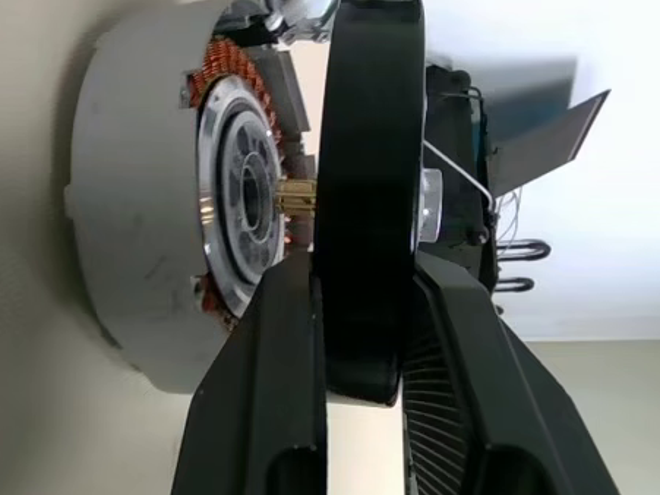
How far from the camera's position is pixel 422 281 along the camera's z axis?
0.266 ft

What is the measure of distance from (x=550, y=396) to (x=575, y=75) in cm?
115.3

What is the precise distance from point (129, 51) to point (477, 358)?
0.08 m

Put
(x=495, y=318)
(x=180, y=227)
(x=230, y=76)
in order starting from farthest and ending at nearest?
(x=230, y=76)
(x=180, y=227)
(x=495, y=318)

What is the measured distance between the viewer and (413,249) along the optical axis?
0.273 ft

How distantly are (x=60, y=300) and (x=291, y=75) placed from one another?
0.09 metres

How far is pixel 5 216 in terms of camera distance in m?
0.09

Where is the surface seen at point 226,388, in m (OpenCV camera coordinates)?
(-0.012, 0.017, 0.068)

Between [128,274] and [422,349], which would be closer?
[422,349]

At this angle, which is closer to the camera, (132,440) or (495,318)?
(495,318)

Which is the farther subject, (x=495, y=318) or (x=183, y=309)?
(x=183, y=309)

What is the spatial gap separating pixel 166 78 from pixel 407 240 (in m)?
0.05

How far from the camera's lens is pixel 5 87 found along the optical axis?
9.1 centimetres

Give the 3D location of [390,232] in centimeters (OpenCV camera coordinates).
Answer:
(0.8, -0.2, 8.3)

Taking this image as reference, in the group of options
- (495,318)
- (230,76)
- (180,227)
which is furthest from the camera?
(230,76)

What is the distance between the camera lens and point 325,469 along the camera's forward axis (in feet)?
0.21

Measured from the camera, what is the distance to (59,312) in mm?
104

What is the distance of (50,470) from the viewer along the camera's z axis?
99 mm

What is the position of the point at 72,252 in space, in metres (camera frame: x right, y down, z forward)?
(-0.049, 0.001, 0.108)

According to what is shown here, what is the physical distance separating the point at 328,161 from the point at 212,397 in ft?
0.13

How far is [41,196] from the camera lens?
100 millimetres

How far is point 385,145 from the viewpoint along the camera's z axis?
0.08 m
